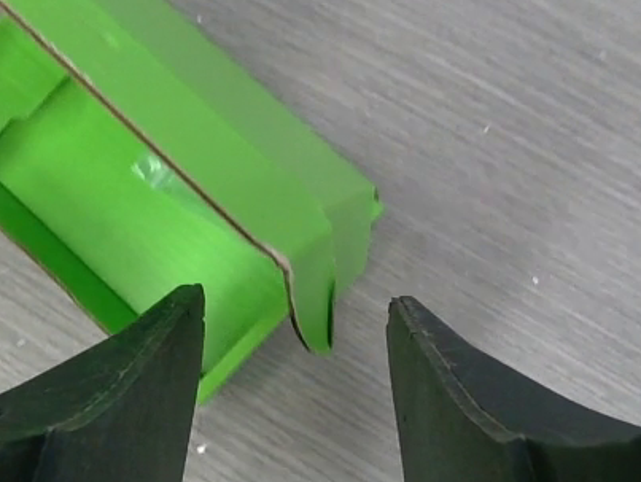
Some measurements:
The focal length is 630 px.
please estimate depth for point (x=468, y=116)
Measure in mm. No need to be exact.
213 mm

What is the distance between the camera and point (x=256, y=373) in mm? No need to be exact.
204 mm

For my depth test, please say which of point (x=595, y=415) and point (x=212, y=24) is the farther object.
point (x=212, y=24)

